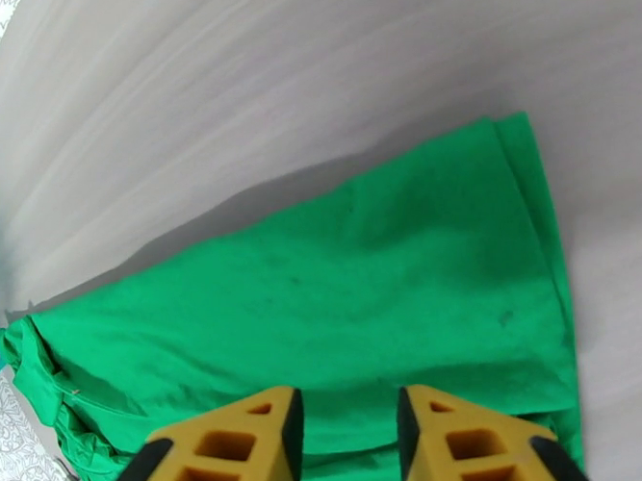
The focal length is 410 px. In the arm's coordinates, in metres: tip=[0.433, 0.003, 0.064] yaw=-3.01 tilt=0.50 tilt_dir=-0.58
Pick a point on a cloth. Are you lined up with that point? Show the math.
Cloth: at (419, 273)
Going straight down, the gripper lands at: (420, 324)
Gap right in the image ≈ 0.000 m
Gap up in the image ≈ 0.019 m
Image right, in the arm's axes = (cos(yaw), sin(yaw)) = (cos(-3.01), sin(-3.01)) = (-0.991, -0.131)
Image up, in the arm's axes = (-sin(yaw), cos(yaw)) = (0.131, -0.991)
Move = gap right * image right + gap up * image up = 0.000 * (-0.991, -0.131) + 0.019 * (0.131, -0.991) = (0.002, -0.019) m
Target = tip + move = (0.433, 0.003) + (0.002, -0.019) = (0.435, -0.016) m
Distance to move = sqrt(0.002^2 + (-0.019)^2) = 0.019 m
Lined up (within 0.02 m)? 0.019 < 0.02, so yes
